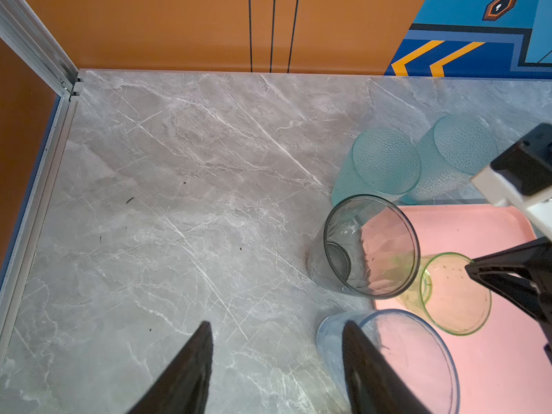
> What's the depth to the surface at (37, 171)?
Options: 14.4 inches | 6.8 inches | 3.3 inches
14.4 inches
> Determine whether the surface at (391, 58) or the surface at (112, 393) is closer to the camera.
Options: the surface at (112, 393) | the surface at (391, 58)
the surface at (112, 393)
> How far is it from the surface at (512, 41) over to the surface at (272, 60)?
Options: 11.2 inches | 47.0 inches | 29.2 inches | 18.1 inches
18.1 inches
> Give me the range from the camera to the surface at (272, 60).
Options: 17.2 inches | 8.1 inches
17.2 inches
